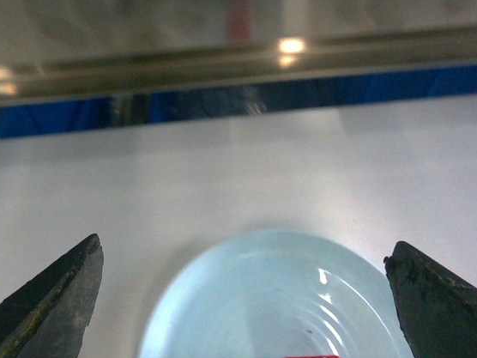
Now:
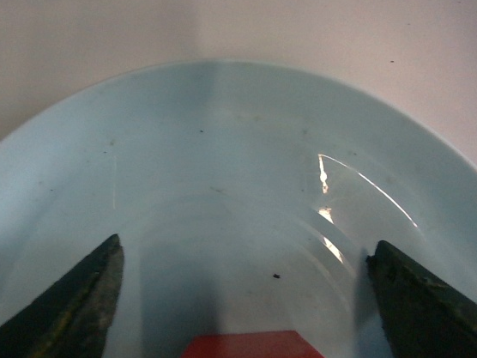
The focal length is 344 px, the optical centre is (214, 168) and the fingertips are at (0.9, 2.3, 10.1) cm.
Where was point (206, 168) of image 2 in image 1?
[271, 279]
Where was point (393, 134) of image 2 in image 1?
[356, 262]
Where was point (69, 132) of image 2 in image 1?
[203, 262]
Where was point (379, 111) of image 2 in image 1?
[349, 252]
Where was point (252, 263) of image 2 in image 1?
[298, 325]
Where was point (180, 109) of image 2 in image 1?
[256, 249]
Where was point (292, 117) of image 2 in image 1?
[308, 253]
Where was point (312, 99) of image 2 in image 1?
[317, 245]
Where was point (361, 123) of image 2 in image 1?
[341, 256]
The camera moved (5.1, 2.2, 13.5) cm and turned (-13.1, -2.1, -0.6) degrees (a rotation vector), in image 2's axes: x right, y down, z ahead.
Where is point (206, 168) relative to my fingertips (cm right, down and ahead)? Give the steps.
Same point in image 1: (271, 279)
Lens distortion: small
Without the rotation = (271, 279) rotated by (13.1, 2.1, 0.6) degrees = (280, 198)
Disparity in x = 280 - 206 = 74 px
Pixels from centre = 280 - 214 = 66 px
Depth = (focal length × move right - pixels from centre × move ahead) / disparity = (344 × 5.1 - 66 × 13.5) / 74 = (1754.4 - 891) / 74 = 863.4 / 74 = 11.7 cm
Right of the camera = (x - centre x) × depth / focal length = (206 - 214) × 11.7 / 344 = -0.3 cm
Down from the camera = (y - centre y) × depth / focal length = (168 - 168) × 11.7 / 344 = 0.0 cm
Offset = (right, down, depth) - fingertips = (-0.3, 0.0, 11.7) - (0.9, 2.3, 10.1) = (-1.2, -2.3, 1.6) cm
Between the fingers? no
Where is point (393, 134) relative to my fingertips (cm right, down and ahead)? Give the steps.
Same point in image 1: (356, 262)
Lens distortion: small
Without the rotation = (356, 262) rotated by (13.1, 2.1, 0.6) degrees = (365, 183)
Disparity in y = 183 - 134 = 49 px
Pixels from centre = 183 - 168 = 15 px
Depth = (focal length × move down - pixels from centre × move ahead) / disparity = (344 × 2.2 - 15 × 13.5) / 49 = (756.8 - 202.5) / 49 = 554.3 / 49 = 11.3 cm
Right of the camera = (x - centre x) × depth / focal length = (393 - 214) × 11.3 / 344 = 5.9 cm
Down from the camera = (y - centre y) × depth / focal length = (134 - 168) × 11.3 / 344 = -1.1 cm
Offset = (right, down, depth) - fingertips = (5.9, -1.1, 11.3) - (0.9, 2.3, 10.1) = (5.0, -3.4, 1.2) cm
Between the fingers? no
